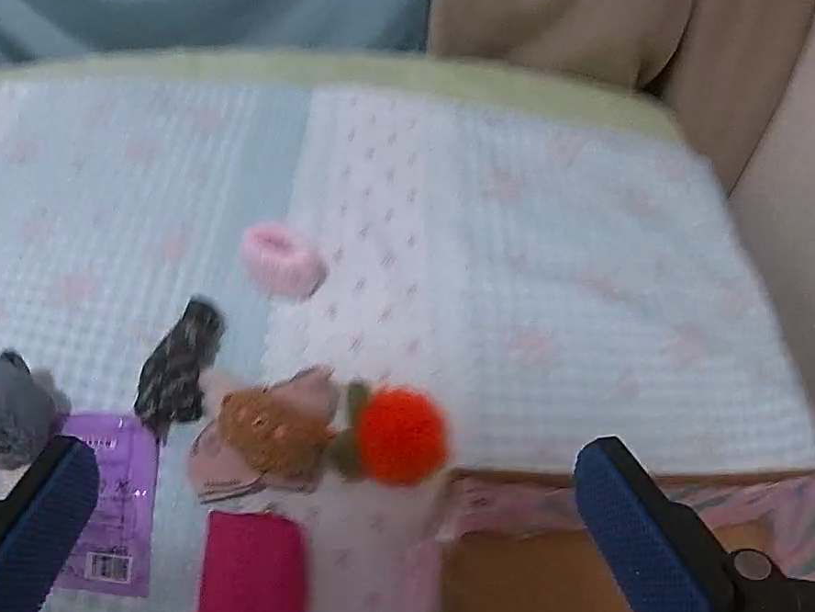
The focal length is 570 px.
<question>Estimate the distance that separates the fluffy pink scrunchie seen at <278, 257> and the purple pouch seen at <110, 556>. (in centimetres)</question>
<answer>The distance separating the fluffy pink scrunchie seen at <278, 257> and the purple pouch seen at <110, 556> is roughly 29.0 cm.</answer>
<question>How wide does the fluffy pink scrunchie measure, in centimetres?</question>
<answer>The estimated width of the fluffy pink scrunchie is 8.3 cm.</answer>
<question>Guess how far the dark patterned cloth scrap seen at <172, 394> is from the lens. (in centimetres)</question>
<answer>Looking through the camera, the dark patterned cloth scrap seen at <172, 394> is about 44.6 cm away.</answer>
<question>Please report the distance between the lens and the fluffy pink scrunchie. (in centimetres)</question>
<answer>From where the picture was taken, the fluffy pink scrunchie is about 49.8 cm away.</answer>
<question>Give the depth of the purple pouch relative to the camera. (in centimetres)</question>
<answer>Looking through the camera, the purple pouch is about 37.1 cm away.</answer>
